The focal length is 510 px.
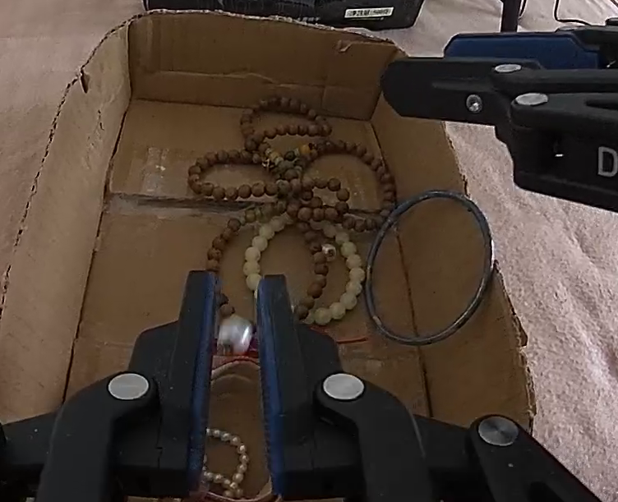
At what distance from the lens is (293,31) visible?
26.5cm

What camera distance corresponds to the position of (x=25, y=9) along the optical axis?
33.0cm

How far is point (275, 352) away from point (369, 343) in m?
0.14

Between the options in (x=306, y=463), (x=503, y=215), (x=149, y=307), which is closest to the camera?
(x=306, y=463)

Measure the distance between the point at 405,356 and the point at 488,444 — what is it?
15.6 centimetres

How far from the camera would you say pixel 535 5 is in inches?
20.25

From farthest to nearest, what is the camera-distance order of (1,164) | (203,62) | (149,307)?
1. (203,62)
2. (1,164)
3. (149,307)

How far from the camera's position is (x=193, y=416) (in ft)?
0.26

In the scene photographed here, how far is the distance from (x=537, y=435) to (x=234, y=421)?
0.473 ft

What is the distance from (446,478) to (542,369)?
7.70 inches

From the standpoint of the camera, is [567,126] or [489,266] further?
[489,266]

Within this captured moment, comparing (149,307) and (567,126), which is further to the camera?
(149,307)

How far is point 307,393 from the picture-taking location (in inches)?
3.44

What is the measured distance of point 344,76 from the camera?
0.29 m

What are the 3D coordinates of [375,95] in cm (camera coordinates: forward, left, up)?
(30.0, -4.2, 9.4)

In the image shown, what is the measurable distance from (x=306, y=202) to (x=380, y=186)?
0.164ft

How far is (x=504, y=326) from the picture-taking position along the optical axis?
179mm

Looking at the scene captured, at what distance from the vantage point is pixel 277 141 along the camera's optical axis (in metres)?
0.29

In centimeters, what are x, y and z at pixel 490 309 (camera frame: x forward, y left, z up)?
(18.9, -7.1, -2.4)

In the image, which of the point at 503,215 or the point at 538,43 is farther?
the point at 503,215

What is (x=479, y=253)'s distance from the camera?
0.654ft

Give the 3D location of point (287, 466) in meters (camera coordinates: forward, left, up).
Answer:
(0.073, 0.002, -0.033)

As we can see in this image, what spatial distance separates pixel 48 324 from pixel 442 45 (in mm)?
379
